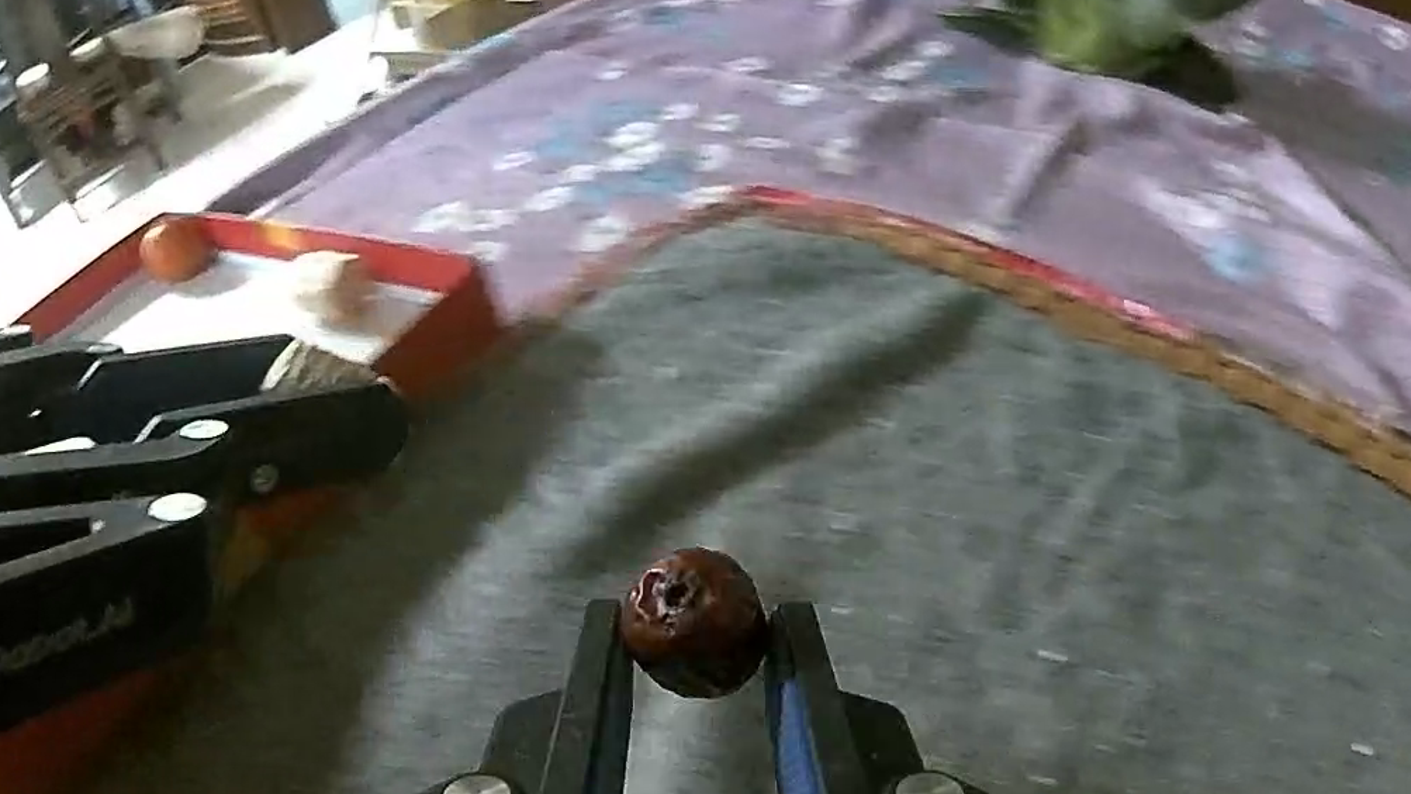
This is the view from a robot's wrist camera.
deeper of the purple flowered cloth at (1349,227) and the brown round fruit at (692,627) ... the purple flowered cloth
